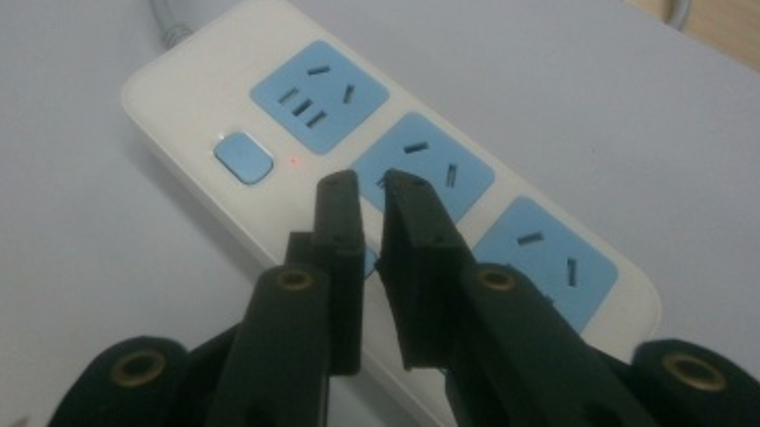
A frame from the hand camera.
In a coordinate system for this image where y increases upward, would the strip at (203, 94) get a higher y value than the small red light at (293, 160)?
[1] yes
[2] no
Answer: 1
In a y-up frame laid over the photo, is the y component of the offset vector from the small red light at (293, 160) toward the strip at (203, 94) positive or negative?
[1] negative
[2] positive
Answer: 2
